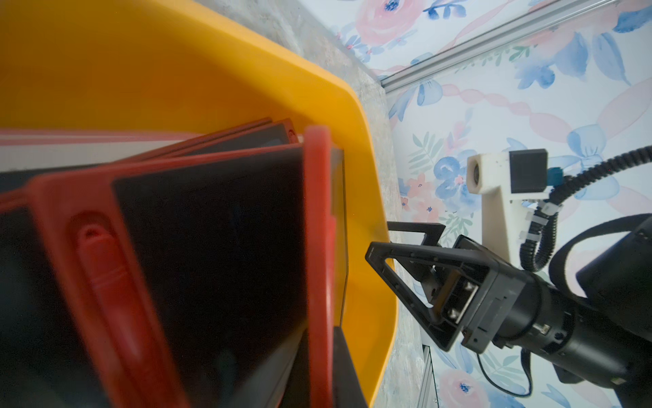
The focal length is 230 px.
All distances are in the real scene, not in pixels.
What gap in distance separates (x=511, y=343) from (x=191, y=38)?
0.925 ft

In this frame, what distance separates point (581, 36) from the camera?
17.90 inches

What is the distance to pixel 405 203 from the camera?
0.679m

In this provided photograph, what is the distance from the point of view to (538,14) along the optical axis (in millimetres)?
460

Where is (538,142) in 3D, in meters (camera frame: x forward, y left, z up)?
(0.509, -0.485, 0.138)

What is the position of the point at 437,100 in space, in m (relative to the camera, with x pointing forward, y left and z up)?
(0.598, -0.305, 0.263)

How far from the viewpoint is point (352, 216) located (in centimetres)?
26.3

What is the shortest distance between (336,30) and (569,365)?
0.488 meters

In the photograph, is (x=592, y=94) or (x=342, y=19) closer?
(x=342, y=19)

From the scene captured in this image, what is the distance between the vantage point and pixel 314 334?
0.203 ft

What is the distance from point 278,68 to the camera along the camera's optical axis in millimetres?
130

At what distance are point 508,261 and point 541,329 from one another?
0.050 metres

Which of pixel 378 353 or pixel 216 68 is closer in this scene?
pixel 216 68

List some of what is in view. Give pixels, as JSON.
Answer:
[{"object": "box", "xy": [176, 70]}]

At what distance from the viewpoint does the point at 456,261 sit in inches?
6.16

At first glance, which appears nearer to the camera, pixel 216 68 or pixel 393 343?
pixel 216 68

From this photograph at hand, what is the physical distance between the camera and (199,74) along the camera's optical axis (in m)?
0.112

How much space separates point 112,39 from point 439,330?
22.1cm
